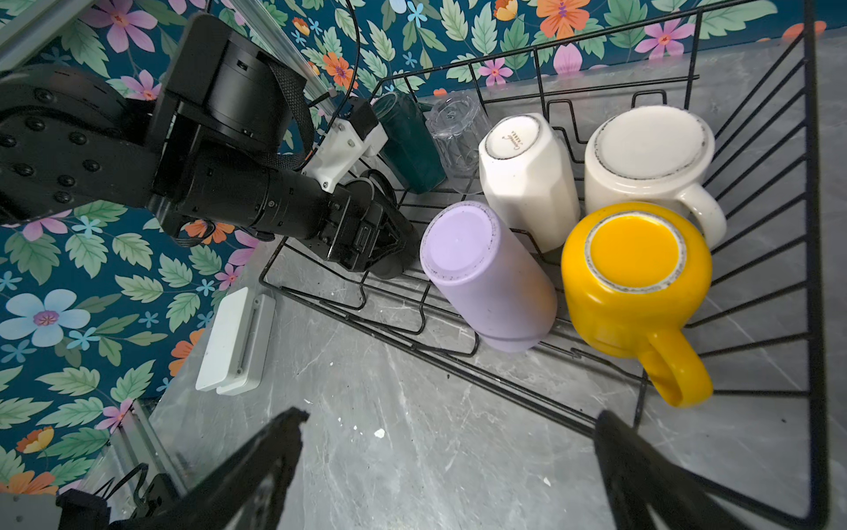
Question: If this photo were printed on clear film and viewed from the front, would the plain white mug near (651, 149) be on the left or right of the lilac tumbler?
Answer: right

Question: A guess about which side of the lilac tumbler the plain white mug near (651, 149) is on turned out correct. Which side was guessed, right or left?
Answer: right

